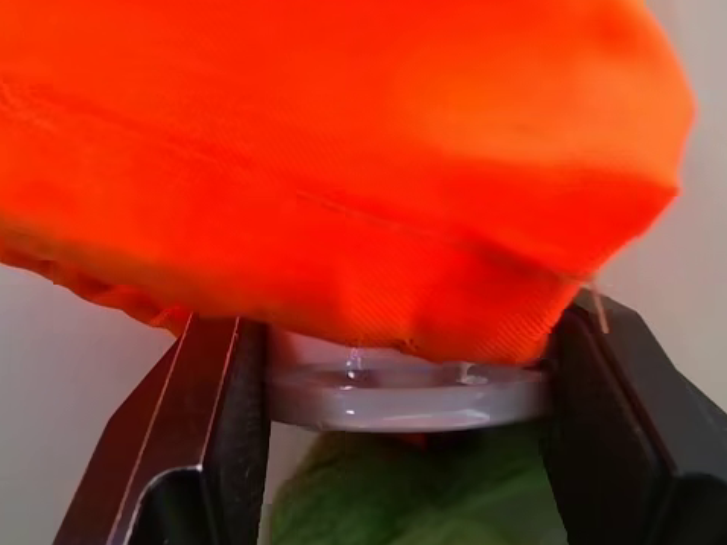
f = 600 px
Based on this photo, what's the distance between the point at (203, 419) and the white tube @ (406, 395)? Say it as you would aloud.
Two centimetres
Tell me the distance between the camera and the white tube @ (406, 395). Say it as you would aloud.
Six centimetres
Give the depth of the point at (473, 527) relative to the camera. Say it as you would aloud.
Seven centimetres
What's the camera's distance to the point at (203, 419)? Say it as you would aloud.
Six centimetres
